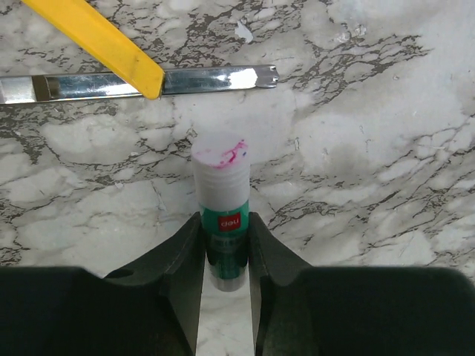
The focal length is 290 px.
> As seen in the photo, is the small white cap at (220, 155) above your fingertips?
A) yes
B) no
A)
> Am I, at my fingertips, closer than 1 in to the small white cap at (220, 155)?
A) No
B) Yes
A)
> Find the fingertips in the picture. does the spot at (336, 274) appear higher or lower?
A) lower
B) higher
A)
